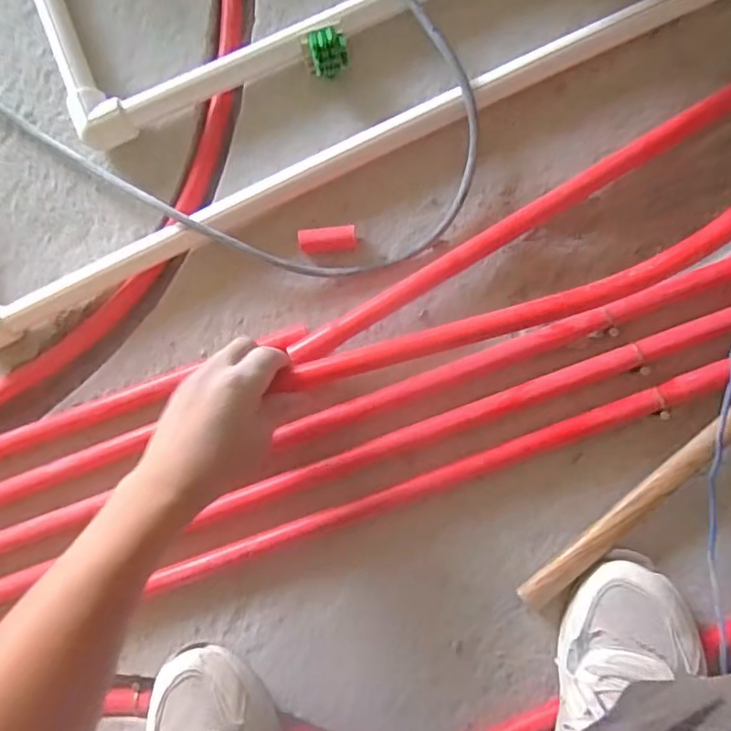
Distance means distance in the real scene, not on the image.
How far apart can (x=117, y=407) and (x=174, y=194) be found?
21.2 cm

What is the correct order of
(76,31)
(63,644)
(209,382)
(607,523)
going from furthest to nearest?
(76,31)
(607,523)
(209,382)
(63,644)

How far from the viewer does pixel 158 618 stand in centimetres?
52.4

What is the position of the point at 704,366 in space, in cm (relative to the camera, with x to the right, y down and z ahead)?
(29.6, 0.1, 48.6)

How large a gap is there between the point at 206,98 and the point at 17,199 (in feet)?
0.69

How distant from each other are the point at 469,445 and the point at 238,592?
25.3cm

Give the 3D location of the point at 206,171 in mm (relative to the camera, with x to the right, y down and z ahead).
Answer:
(-154, -188, 539)

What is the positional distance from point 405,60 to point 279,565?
0.48 meters

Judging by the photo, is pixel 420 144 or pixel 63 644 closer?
pixel 63 644

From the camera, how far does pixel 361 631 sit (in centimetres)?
52.0

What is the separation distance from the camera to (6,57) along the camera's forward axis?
0.55 metres

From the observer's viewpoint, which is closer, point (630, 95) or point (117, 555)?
point (117, 555)

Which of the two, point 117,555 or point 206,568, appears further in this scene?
point 206,568

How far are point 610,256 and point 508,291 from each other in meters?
0.11

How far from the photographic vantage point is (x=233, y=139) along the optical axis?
0.54 meters

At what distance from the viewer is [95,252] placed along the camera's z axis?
0.54m

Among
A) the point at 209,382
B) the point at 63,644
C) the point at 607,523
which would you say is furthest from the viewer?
the point at 607,523

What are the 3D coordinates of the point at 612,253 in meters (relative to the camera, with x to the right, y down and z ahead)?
(0.234, -0.106, 0.527)

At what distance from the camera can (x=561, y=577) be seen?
1.609ft

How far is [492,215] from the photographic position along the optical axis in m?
0.51

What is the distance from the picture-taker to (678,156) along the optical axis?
521 mm

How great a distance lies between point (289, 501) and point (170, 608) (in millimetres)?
152

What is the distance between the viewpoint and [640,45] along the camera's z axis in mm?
514
